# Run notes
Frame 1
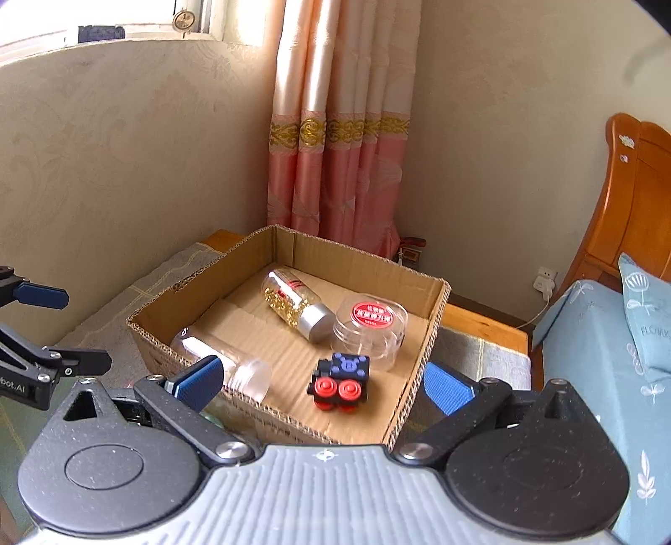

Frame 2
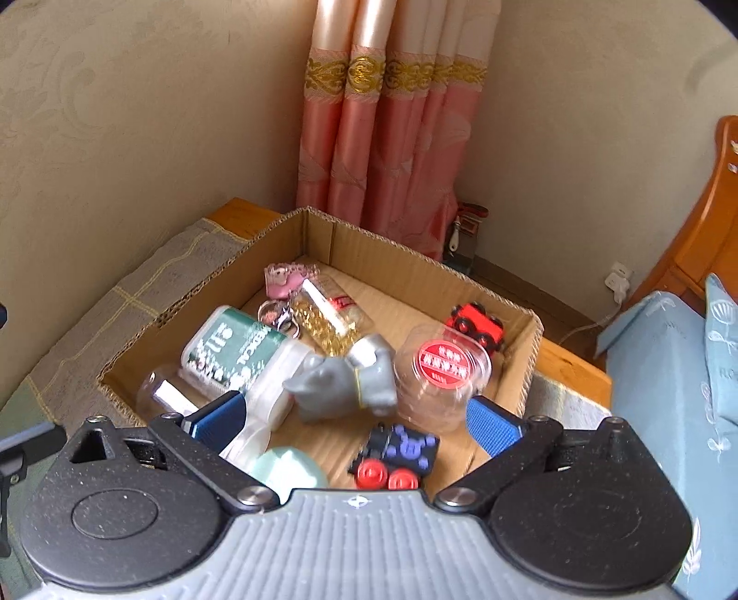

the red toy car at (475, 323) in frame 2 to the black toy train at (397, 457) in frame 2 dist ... 13.1 cm
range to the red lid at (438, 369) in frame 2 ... 25.2 cm
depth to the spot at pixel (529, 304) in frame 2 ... 118.0 cm
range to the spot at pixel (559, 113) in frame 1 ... 71.8 cm
